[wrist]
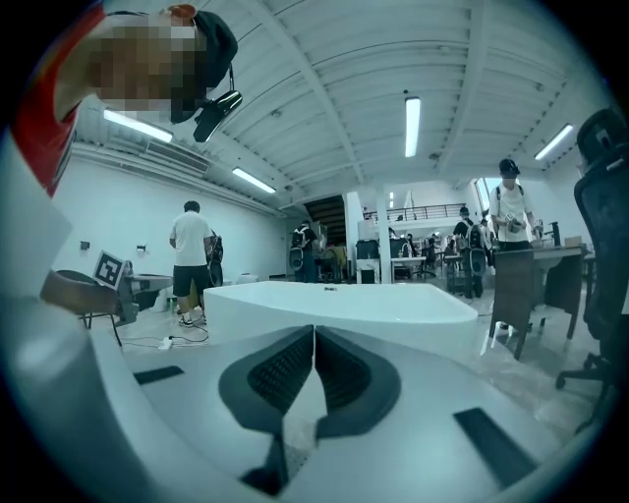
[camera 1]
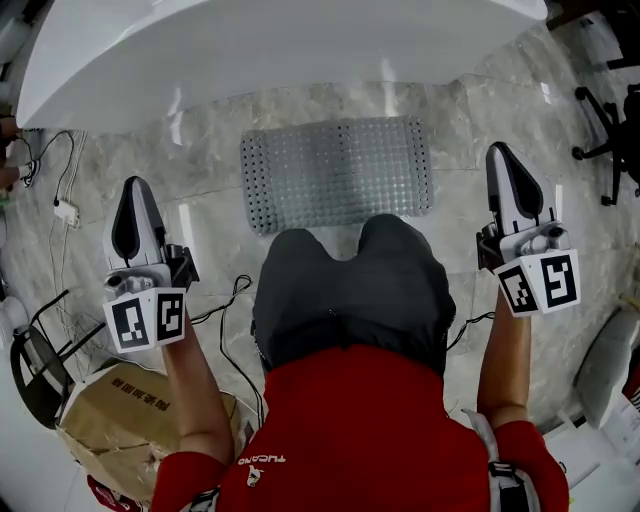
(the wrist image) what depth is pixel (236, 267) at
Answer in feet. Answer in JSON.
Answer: {"result_ft": 12.7}
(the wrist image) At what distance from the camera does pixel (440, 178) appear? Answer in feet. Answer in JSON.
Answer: {"result_ft": 9.0}
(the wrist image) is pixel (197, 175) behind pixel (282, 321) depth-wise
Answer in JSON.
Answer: {"result": true}
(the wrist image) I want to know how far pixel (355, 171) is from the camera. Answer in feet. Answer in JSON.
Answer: {"result_ft": 9.7}
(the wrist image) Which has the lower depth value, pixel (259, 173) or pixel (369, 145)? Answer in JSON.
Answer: {"result": "pixel (369, 145)"}
